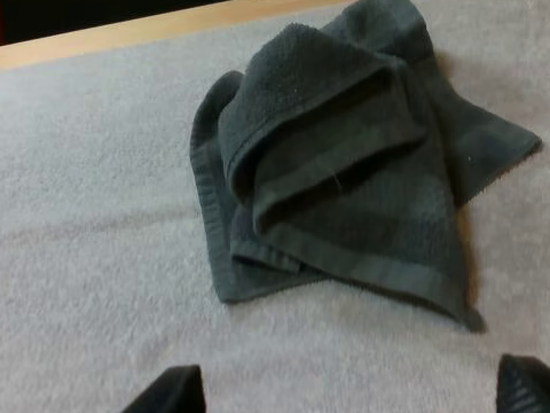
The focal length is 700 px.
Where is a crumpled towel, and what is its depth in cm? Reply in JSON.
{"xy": [338, 155], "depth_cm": 43.4}
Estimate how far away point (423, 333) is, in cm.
38.8
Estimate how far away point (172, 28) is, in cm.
70.1
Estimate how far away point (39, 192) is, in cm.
57.0
